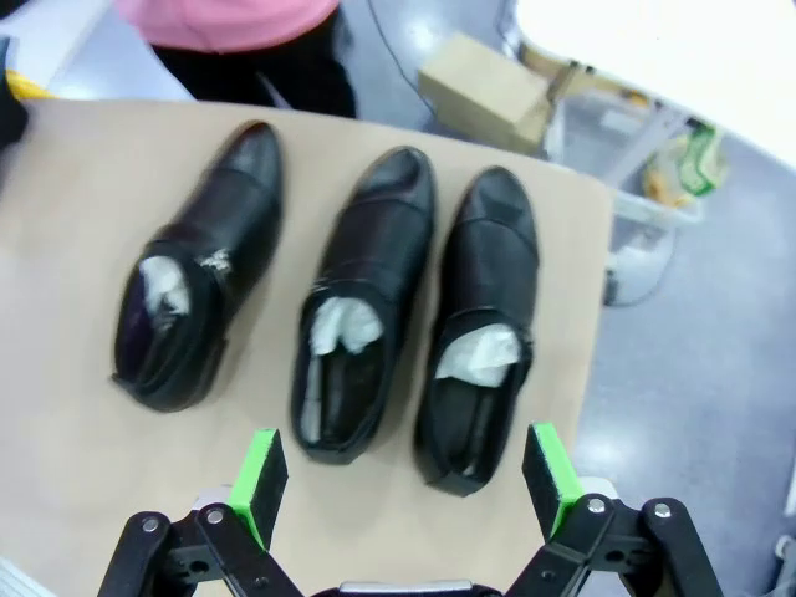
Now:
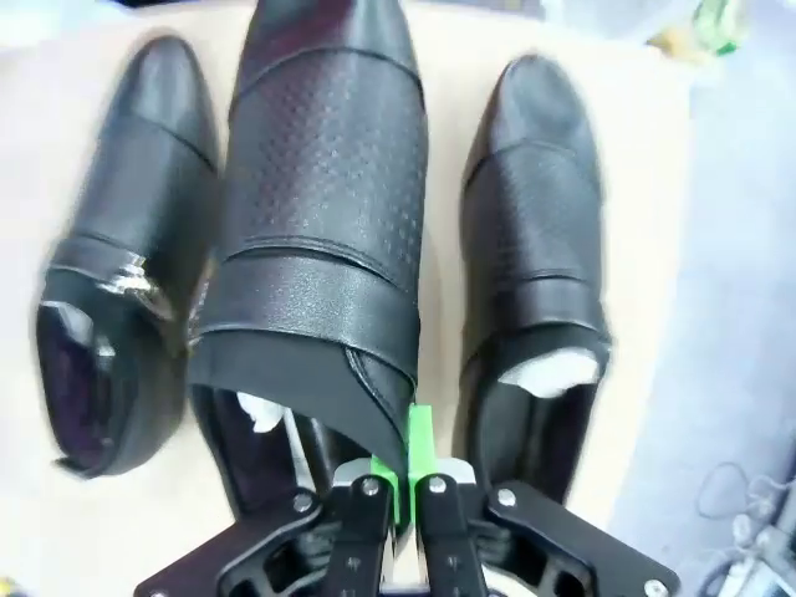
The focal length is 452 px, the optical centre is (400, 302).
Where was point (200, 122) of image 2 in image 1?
[276, 183]
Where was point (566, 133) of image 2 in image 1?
[516, 217]
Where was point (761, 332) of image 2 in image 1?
[742, 460]
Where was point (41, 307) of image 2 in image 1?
[138, 264]
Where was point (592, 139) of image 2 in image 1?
[534, 222]
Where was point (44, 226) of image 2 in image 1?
[133, 236]
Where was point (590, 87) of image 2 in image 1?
[539, 192]
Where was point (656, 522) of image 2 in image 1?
out of view
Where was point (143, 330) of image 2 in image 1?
[215, 298]
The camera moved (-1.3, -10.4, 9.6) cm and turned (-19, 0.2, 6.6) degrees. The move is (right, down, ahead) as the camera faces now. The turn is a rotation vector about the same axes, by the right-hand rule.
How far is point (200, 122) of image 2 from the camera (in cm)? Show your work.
Same point in image 1: (276, 183)
Lens distortion: too large to triangulate
Depth ≈ 23.3 cm
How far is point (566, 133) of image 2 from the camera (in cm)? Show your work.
Same point in image 1: (516, 217)
Lens distortion: too large to triangulate
Depth ≈ 22.4 cm
